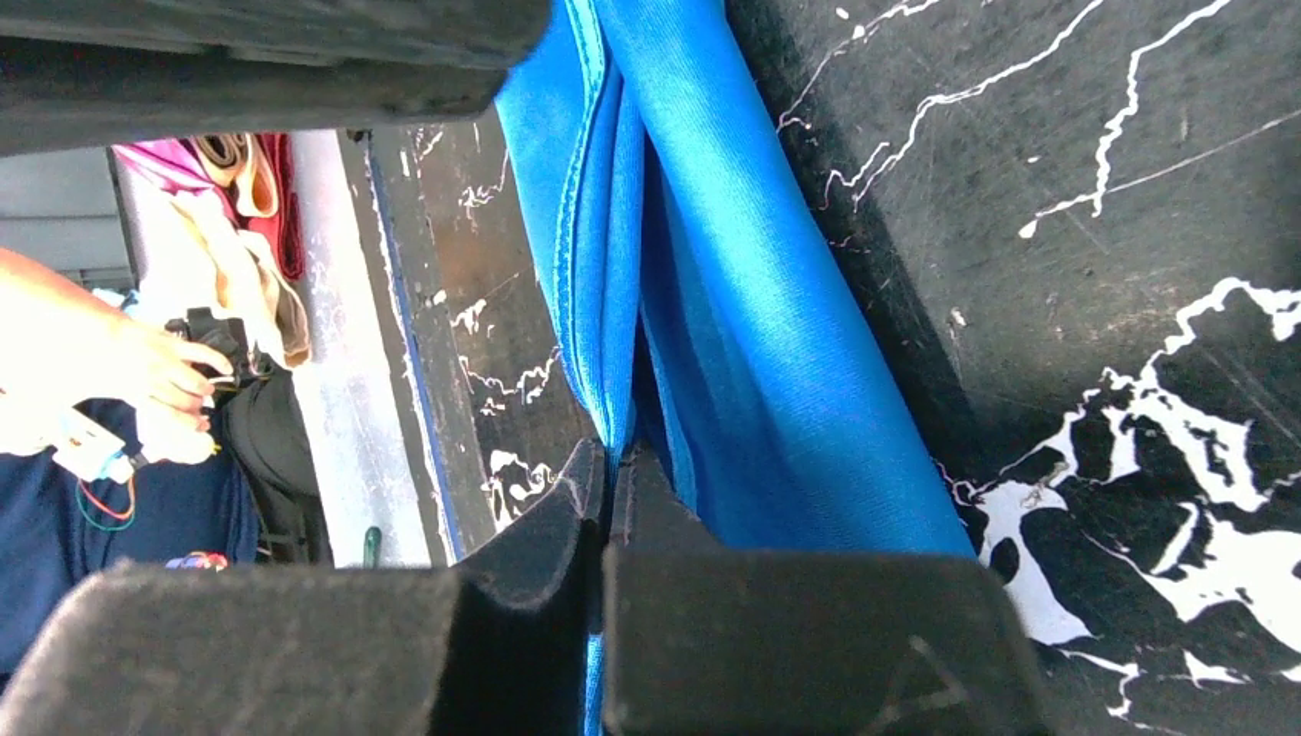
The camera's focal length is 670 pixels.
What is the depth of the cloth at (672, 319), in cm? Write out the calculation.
Physical size ≈ 5.8 cm
Opposite edges: (566, 368), (827, 248)
Size in pixels = √((827 − 566)² + (368 − 248)²) = 287 px
Depth = focal length × physical size / size in pixels = 670 × 5.8 / 287 = 13.5 cm
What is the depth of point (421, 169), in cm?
31.4
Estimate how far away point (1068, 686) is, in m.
0.108
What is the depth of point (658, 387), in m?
0.139
